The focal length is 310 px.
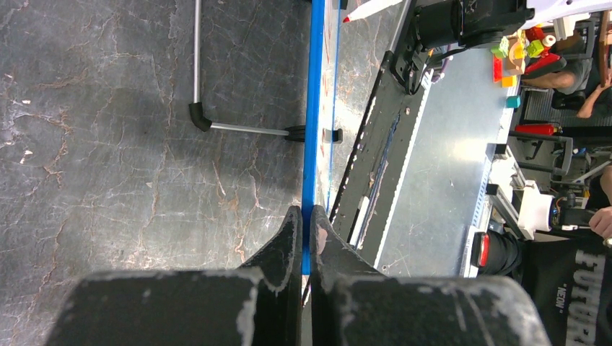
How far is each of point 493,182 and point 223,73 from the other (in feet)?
2.428

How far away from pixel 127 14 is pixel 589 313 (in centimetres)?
114.3

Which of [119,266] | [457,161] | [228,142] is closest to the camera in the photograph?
[119,266]

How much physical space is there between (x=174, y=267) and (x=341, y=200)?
0.215 metres

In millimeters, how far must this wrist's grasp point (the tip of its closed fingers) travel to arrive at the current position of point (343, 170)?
258

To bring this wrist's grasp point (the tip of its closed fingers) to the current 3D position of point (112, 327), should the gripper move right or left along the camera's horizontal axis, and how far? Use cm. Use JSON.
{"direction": "left", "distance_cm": 1.7}

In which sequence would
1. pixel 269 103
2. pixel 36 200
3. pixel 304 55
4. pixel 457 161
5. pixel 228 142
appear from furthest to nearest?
1. pixel 457 161
2. pixel 304 55
3. pixel 269 103
4. pixel 228 142
5. pixel 36 200

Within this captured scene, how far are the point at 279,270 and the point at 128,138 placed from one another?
0.207 metres

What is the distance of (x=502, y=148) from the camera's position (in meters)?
0.791

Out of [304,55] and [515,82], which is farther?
[515,82]

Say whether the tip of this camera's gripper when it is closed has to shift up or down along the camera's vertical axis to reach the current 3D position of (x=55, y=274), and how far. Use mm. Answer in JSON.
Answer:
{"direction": "down", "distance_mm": 49}

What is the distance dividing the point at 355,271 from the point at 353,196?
1.141 ft

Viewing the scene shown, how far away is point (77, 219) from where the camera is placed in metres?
0.213

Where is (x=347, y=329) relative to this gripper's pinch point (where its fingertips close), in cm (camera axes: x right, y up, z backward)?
(0.6, 0.3, 11.8)

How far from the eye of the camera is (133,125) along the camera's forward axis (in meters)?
0.232

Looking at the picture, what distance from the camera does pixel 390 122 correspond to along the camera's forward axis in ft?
1.526

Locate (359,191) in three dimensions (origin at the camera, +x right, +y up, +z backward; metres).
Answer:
(0.067, -0.024, -0.427)

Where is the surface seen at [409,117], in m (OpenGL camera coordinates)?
(0.158, 0.090, -0.500)

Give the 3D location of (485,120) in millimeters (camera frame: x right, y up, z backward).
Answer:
(414, 128, -735)

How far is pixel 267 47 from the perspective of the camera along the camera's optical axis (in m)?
0.308

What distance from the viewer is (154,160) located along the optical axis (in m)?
0.245

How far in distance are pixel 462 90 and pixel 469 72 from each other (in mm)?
52

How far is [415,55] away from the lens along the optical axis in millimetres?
479

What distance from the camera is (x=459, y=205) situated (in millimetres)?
668

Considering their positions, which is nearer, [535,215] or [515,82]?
[515,82]

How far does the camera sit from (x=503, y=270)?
0.982m

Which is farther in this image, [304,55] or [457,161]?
[457,161]
